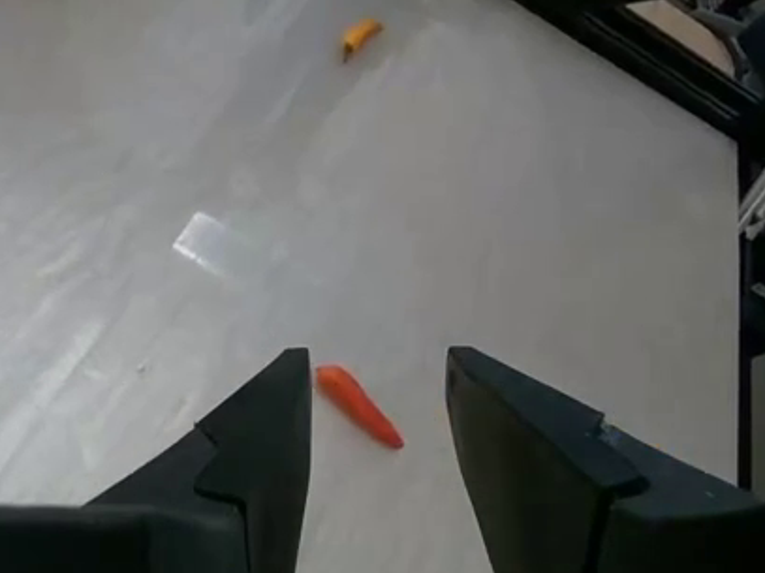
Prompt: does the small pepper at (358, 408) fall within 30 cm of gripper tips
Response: Yes.

